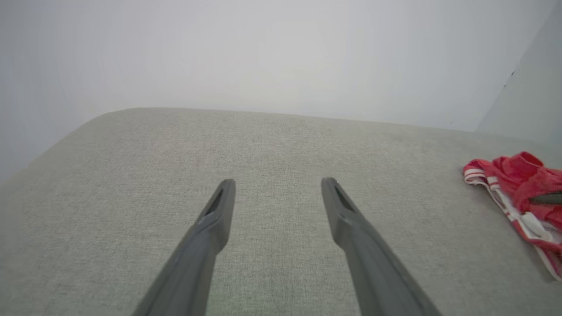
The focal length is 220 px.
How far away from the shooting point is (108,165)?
0.901 feet

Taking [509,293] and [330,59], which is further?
[330,59]

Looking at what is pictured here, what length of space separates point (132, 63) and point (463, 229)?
699mm

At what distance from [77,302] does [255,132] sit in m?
0.276

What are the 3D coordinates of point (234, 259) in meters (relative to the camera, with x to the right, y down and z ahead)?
(-0.039, 0.093, 0.181)

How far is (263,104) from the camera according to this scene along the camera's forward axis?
0.604m

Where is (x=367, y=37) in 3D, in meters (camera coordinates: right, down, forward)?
(0.212, -0.273, 0.526)

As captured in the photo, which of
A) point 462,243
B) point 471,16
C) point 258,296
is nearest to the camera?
point 258,296

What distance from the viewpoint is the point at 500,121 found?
685 mm

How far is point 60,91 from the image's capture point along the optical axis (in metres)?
0.547

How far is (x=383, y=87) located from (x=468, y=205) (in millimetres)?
429

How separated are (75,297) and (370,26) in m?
0.656

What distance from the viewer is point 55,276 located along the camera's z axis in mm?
161

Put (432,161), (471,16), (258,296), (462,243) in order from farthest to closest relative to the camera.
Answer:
1. (471,16)
2. (432,161)
3. (462,243)
4. (258,296)

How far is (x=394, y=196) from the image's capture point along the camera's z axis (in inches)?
9.96

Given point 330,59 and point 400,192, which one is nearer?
point 400,192

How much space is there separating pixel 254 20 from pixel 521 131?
0.922 metres

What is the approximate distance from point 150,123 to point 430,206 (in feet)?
1.418

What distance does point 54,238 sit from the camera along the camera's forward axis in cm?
18.6

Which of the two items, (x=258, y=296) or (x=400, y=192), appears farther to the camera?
(x=400, y=192)

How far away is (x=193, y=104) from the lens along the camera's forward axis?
590mm

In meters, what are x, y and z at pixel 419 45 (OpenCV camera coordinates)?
(0.354, -0.265, 0.544)

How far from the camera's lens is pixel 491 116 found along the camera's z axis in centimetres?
67.2
